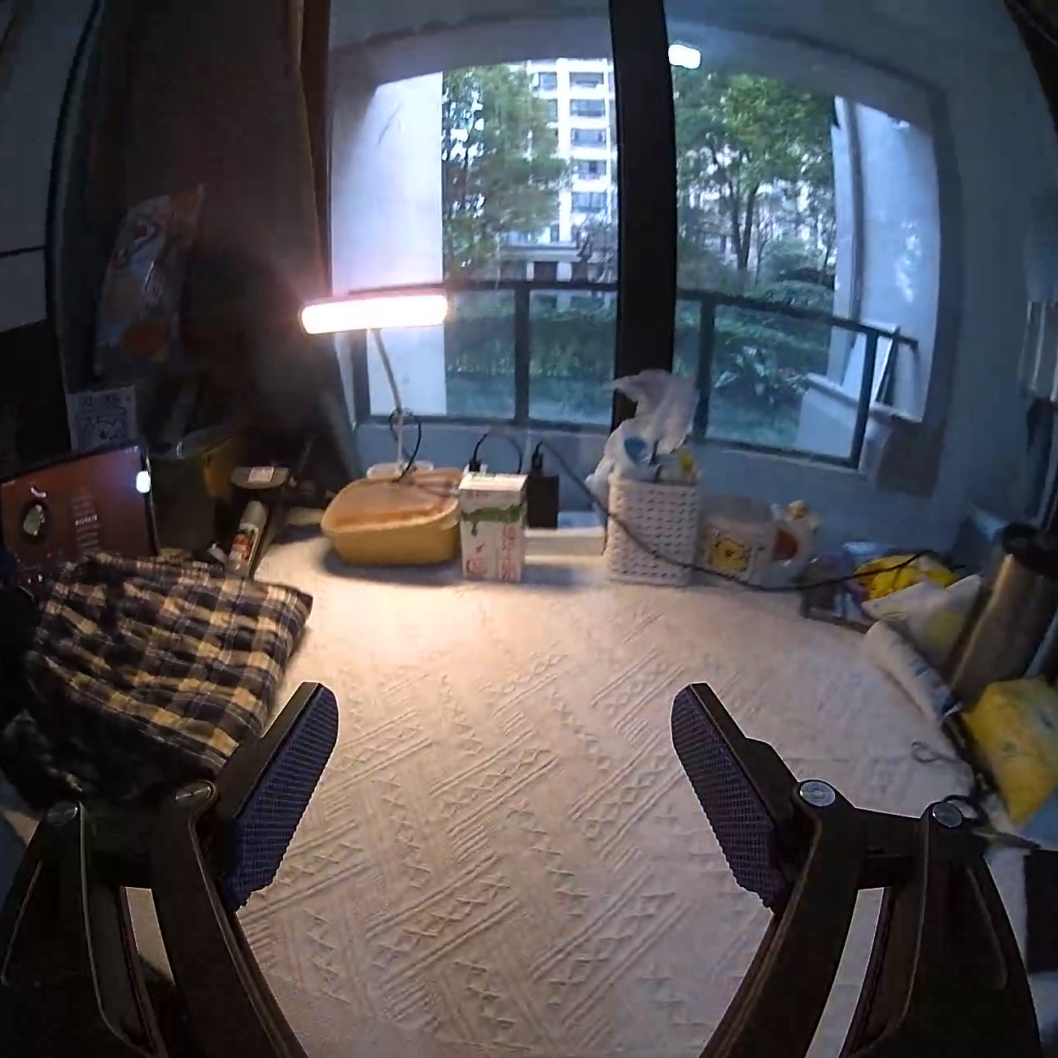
From the image, the width of the white basket at pixel [661, 516] is estimated at 10 cm.
